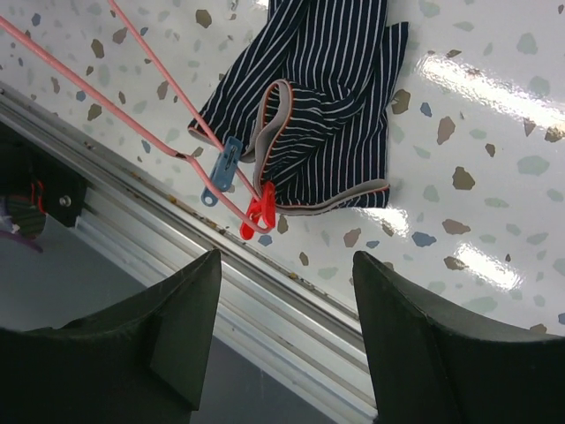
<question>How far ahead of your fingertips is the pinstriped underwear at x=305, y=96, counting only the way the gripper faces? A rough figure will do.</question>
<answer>15 centimeters</answer>
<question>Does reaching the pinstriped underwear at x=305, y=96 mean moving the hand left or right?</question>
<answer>right</answer>
